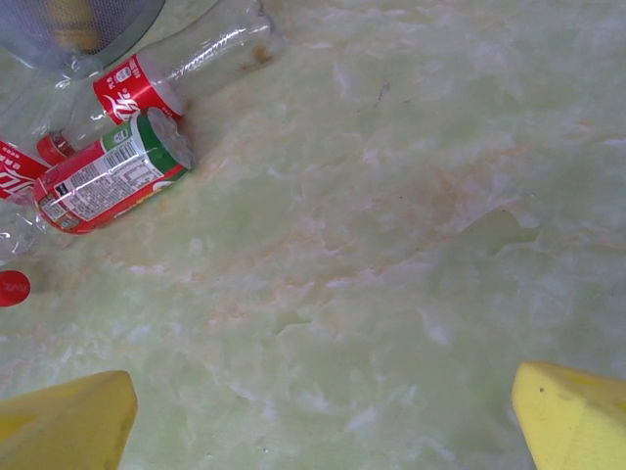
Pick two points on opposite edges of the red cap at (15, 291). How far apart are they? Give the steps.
Real size ~ 2.9 cm
Endpoints: (15, 270), (15, 305)
Size in the image = 305 - 270 = 35 px
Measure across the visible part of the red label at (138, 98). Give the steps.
Real size ~ 4.5 cm
Endpoints: (112, 118), (153, 88)
Size in the image = sqrt((153 - 112)**2 + (118 - 88)**2) = 51 px
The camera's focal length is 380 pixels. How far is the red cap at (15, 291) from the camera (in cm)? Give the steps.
Distance from the camera = focal length * real size / size in the image = 380 * 2.9 / 35 = 31.5 cm
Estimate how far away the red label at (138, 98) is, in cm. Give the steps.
Distance from the camera = focal length * real size / size in the image = 380 * 4.5 / 51 = 33.5 cm
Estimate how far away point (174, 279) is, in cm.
31.1
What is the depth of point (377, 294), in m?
0.260
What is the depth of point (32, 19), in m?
0.365
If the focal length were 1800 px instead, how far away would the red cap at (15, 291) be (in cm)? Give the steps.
Distance from the camera = focal length * real size / size in the image = 1800 * 2.9 / 35 = 149.1 cm
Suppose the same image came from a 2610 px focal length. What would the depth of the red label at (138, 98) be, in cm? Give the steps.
Distance from the camera = focal length * real size / size in the image = 2610 * 4.5 / 51 = 230.3 cm
